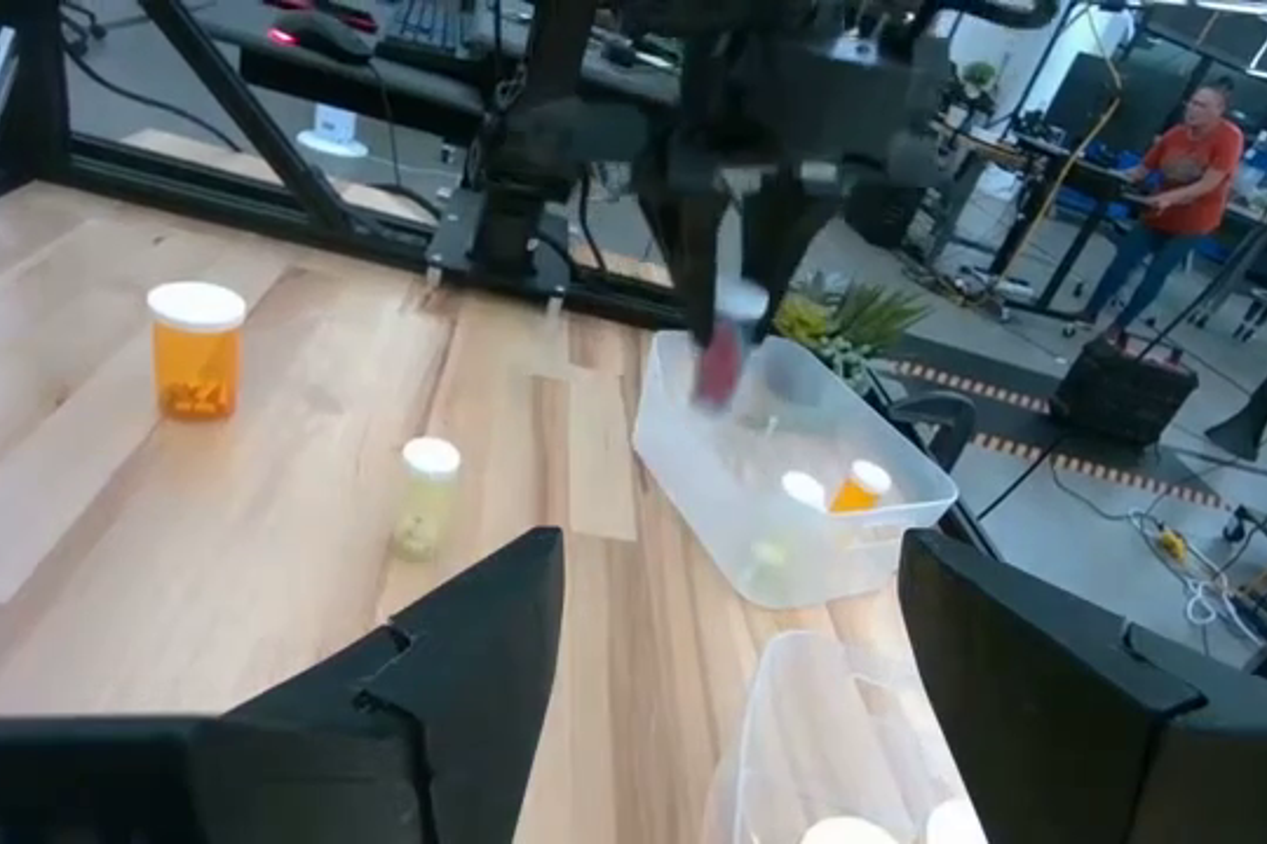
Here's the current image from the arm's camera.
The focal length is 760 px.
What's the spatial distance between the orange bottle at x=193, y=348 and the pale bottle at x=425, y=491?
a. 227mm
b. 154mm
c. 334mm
b. 154mm
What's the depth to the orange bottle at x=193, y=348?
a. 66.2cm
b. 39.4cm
b. 39.4cm
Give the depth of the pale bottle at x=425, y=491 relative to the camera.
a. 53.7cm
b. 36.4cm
b. 36.4cm
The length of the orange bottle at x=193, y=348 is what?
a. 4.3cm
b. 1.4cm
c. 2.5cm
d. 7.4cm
d. 7.4cm
